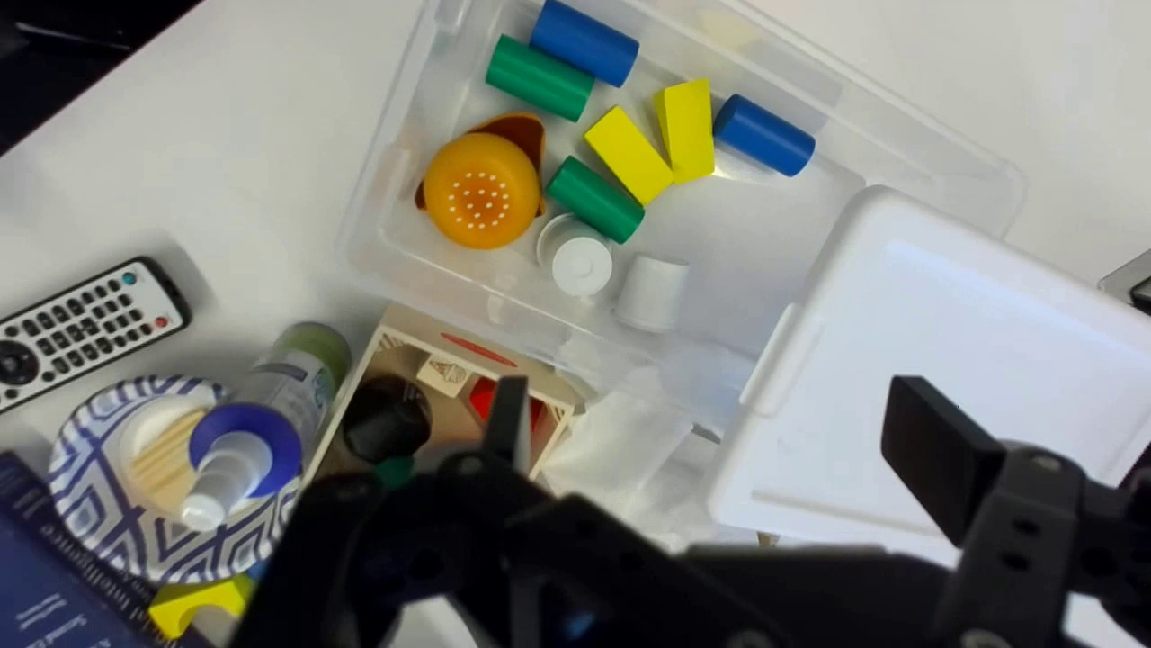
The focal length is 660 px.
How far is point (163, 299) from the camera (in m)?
0.399
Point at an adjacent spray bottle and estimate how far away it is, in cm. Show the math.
Pixel: (254, 442)
Edges: (227, 396), (300, 465)
Size in the image = sqrt((300 - 227)^2 + (465 - 396)^2) = 100 px
True size ≈ 4.8 cm
Distance from the camera = focal length * true size / size in the image = 660 * 4.8 / 100 = 31.7 cm
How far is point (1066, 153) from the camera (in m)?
0.484
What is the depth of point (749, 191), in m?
0.455
